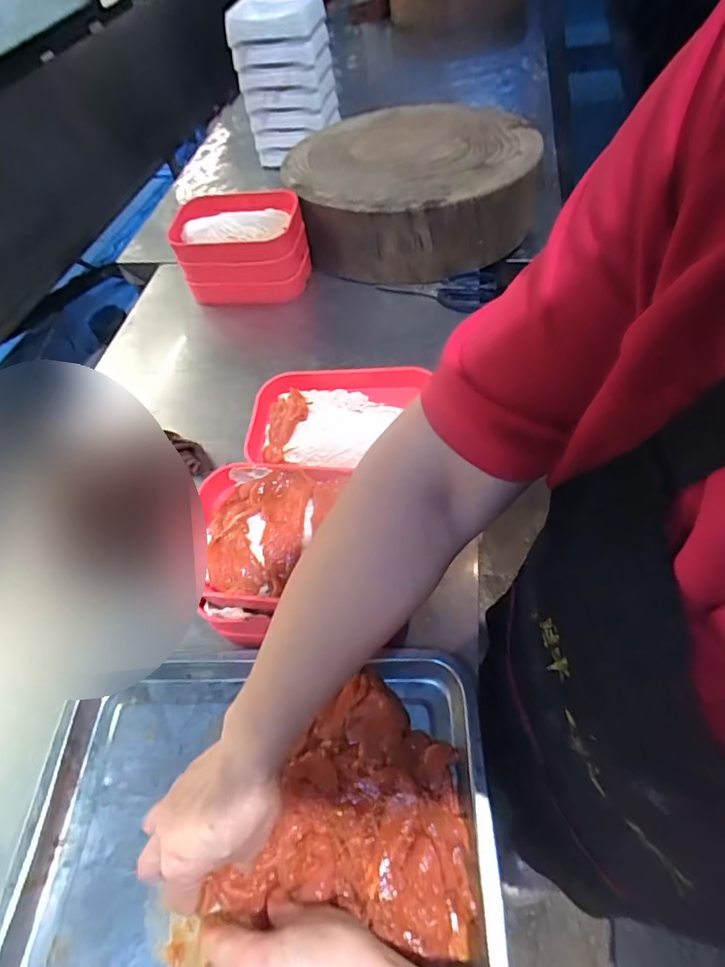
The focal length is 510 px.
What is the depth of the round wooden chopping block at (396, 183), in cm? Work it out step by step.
Opposite edges: (281, 180), (539, 180)
Real size ≈ 40.1 cm
Size in pixels = 539 - 281 = 258 px
Distance = focal length × real size / size in pixels = 510 × 40.1 / 258 = 79.3 cm
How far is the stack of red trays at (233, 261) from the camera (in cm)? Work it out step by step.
Opposite edges: (170, 246), (308, 246)
Real size ≈ 20.1 cm
Size in pixels = 308 - 170 = 138 px
Distance = focal length × real size / size in pixels = 510 × 20.1 / 138 = 74.3 cm
